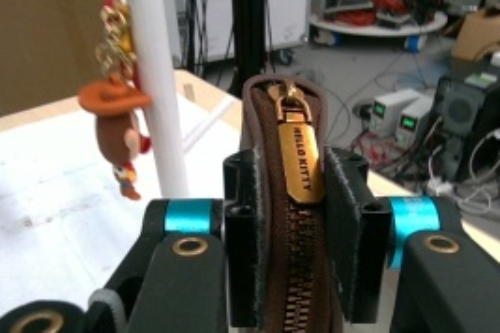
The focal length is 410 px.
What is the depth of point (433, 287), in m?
0.064
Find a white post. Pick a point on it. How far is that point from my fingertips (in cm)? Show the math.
Where the fingertips would meet: pixel (291, 231), depth ≈ 11.2 cm
White post: pixel (165, 113), depth ≈ 24.2 cm
Ahead = object depth - fingertip depth = 24.2 - 11.2 = 13.0 cm
Right of the fingertips ≈ -6.5 cm
Down from the fingertips ≈ -6.2 cm
Total distance = √(ahead² + right² + down²) = √(13.0² + (-6.5)² + (-6.2)²) = 15.8 cm
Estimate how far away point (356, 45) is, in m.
2.716
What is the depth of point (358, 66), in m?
2.441
